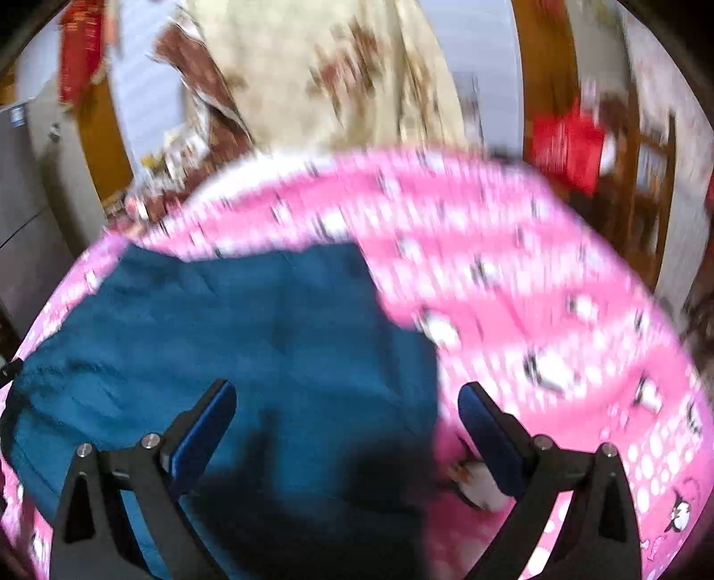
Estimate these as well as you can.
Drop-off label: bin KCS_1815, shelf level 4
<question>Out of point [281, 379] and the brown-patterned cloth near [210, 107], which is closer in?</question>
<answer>Point [281, 379]</answer>
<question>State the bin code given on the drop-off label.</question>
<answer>The bin code on the label is KCS_1815.</answer>
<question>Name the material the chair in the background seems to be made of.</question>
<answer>Wood</answer>
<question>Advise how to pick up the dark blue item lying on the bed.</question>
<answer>Pinch a raised fold and lift slowly</answer>
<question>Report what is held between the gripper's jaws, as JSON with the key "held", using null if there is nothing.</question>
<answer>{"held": null}</answer>
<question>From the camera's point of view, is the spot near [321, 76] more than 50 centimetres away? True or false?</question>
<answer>True</answer>
